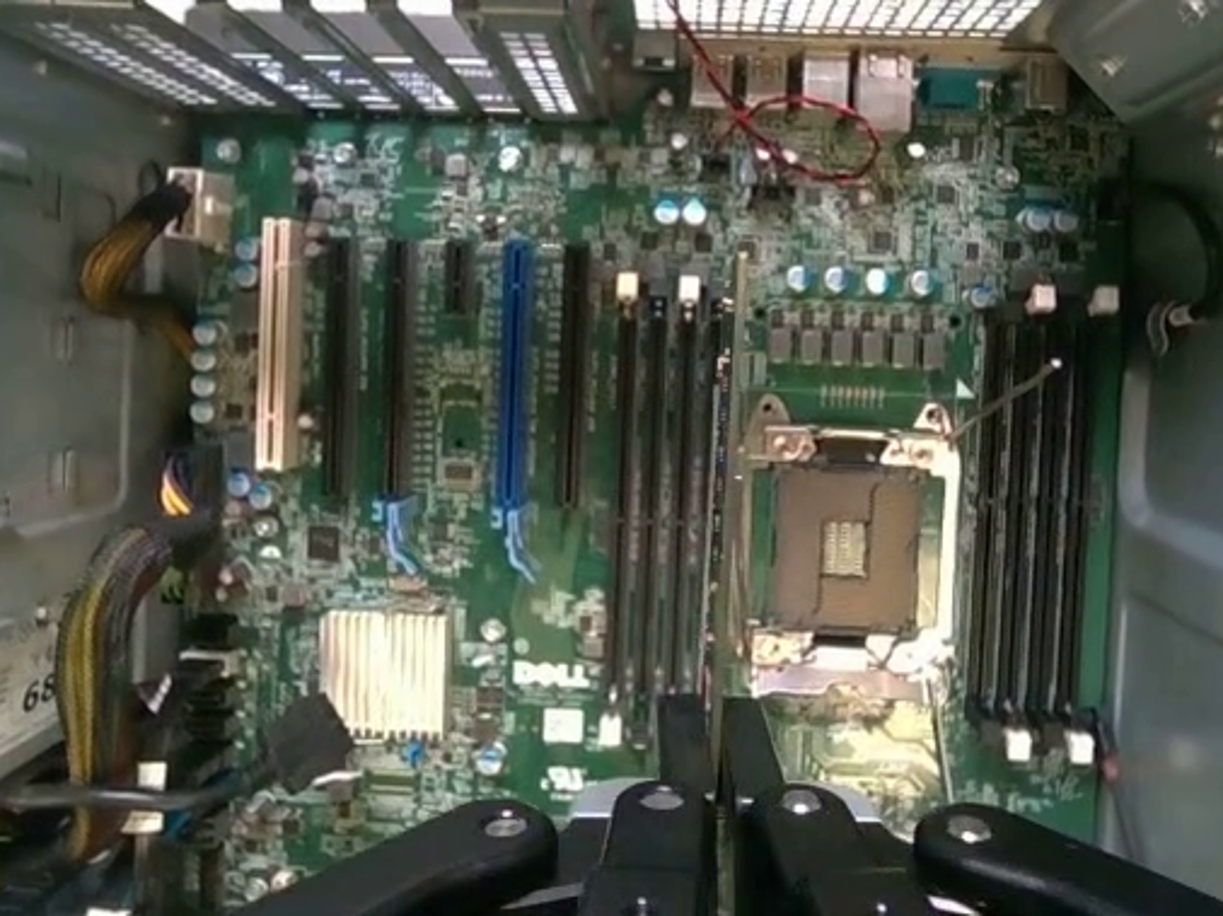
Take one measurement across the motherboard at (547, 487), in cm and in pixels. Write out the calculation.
True size ~ 30.6 cm
Opposite edges: (225, 511), (1113, 446)
Size in pixels = sqrt((1113 - 225)**2 + (511 - 446)**2) = 890 px
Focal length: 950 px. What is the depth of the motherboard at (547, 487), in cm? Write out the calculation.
Depth = focal length * true size / size in pixels = 950 * 30.6 / 890 = 32.7 cm
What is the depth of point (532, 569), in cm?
33.5
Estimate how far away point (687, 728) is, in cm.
12.7
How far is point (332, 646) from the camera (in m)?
0.327
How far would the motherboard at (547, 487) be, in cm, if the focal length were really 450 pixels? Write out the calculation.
Depth = focal length * true size / size in pixels = 450 * 30.6 / 890 = 15.5 cm
